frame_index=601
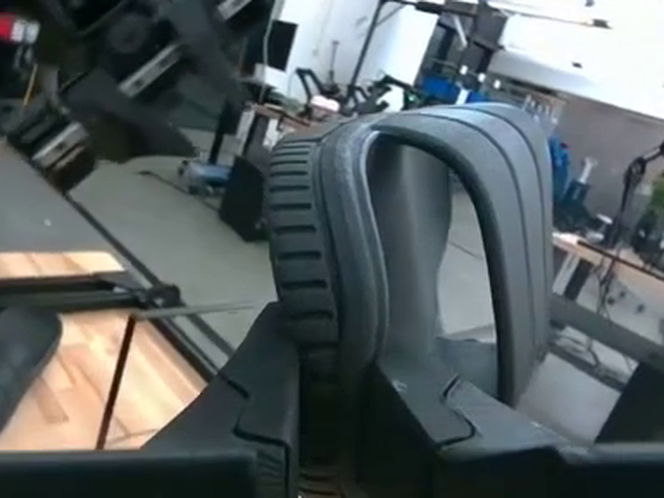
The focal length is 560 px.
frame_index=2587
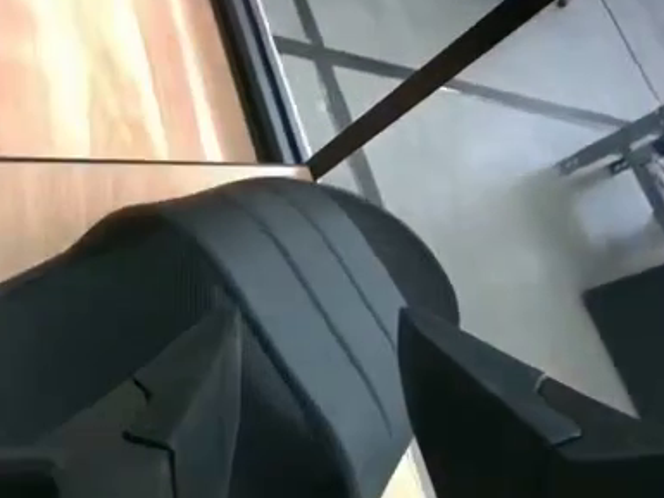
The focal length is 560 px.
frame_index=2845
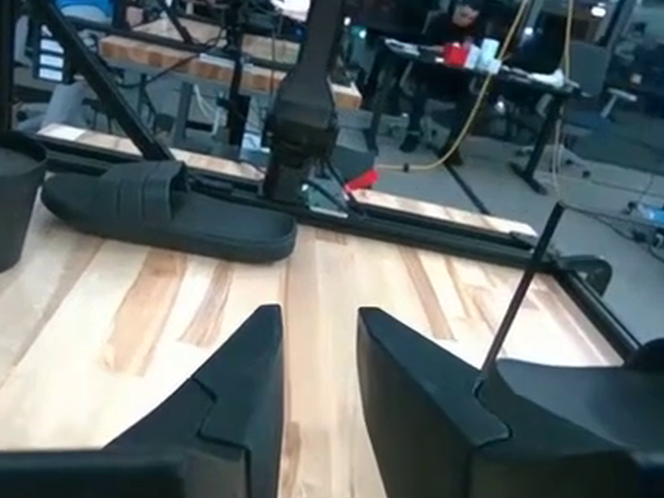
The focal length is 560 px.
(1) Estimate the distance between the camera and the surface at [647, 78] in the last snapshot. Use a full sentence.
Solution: The distance between the lens and the surface at [647, 78] in the last snapshot is 459.0 centimeters.
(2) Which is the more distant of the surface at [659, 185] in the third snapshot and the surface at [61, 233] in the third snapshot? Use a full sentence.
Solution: Seen from the camera, of the surface at [659, 185] in the third snapshot and the surface at [61, 233] in the third snapshot the further one is the surface at [659, 185] in the third snapshot.
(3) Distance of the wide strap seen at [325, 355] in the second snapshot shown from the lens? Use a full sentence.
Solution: The distance between the lens and the wide strap seen at [325, 355] in the second snapshot shown is 14.4 centimeters.
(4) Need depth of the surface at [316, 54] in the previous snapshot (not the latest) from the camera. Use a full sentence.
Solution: In camera coordinates, the surface at [316, 54] in the previous snapshot (not the latest) has a depth of 187.5 centimeters.
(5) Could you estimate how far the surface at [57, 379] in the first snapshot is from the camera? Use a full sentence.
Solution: The estimated depth of the surface at [57, 379] in the first snapshot from the camera is 60.8 centimeters.
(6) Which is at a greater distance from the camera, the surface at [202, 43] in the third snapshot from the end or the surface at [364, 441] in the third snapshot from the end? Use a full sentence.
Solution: Seen from the camera, of the surface at [202, 43] in the third snapshot from the end and the surface at [364, 441] in the third snapshot from the end the further one is the surface at [202, 43] in the third snapshot from the end.
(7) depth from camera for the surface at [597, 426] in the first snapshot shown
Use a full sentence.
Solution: The distance between the lens and the surface at [597, 426] in the first snapshot shown is 288.4 centimeters.
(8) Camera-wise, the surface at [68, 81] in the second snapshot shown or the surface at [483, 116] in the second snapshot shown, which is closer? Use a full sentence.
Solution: Between the surface at [483, 116] in the second snapshot shown and the surface at [68, 81] in the second snapshot shown, the nearer to the camera turns out to be the surface at [68, 81] in the second snapshot shown.
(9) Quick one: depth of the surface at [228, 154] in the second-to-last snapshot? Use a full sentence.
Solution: The surface at [228, 154] in the second-to-last snapshot sits 28.8 centimeters from the camera.
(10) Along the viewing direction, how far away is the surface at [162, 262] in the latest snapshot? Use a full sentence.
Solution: The surface at [162, 262] in the latest snapshot is at a depth of 53.3 centimeters.
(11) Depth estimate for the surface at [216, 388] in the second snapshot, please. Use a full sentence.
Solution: The estimated depth of the surface at [216, 388] in the second snapshot from the camera is 7.9 centimeters.
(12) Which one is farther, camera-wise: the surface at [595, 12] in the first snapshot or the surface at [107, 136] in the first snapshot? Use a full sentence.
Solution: Between the surface at [595, 12] in the first snapshot and the surface at [107, 136] in the first snapshot, the more distant from the lens is the surface at [595, 12] in the first snapshot.
